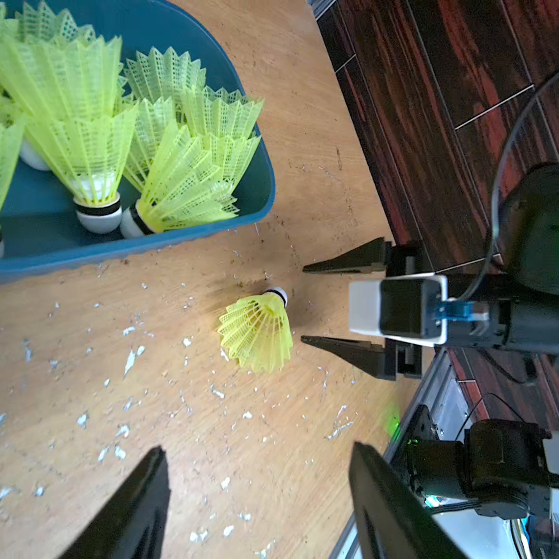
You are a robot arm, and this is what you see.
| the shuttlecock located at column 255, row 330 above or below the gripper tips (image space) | Above. |
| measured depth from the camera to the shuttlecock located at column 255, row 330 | 29.6 cm. |
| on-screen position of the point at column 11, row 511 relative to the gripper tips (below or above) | Below. |
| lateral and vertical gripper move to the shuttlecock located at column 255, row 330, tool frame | Right: 0.4 cm, then down: 8.5 cm. |
